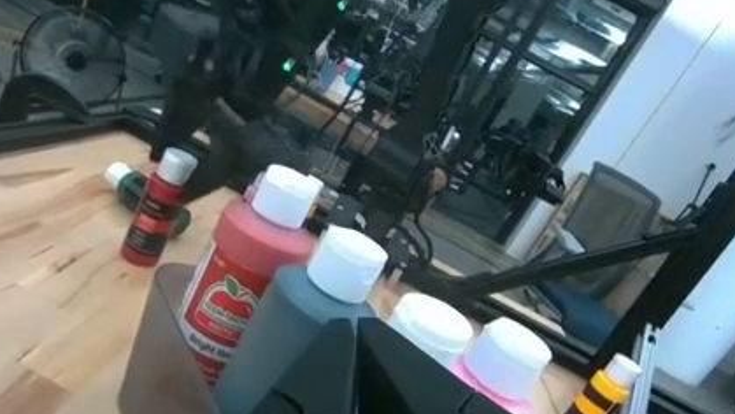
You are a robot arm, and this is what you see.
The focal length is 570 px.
the red bottle seen at (160, 213) camera range	44 centimetres
real distance the spot at pixel (130, 71) to the red bottle seen at (160, 213)	343 centimetres
depth to the spot at pixel (541, 358)	23 centimetres
nearest to cam (the spot at pixel (576, 213)|the spot at pixel (130, 71))	the spot at pixel (576, 213)
Euclidean distance the spot at pixel (321, 406) to the spot at pixel (511, 193)	198 centimetres
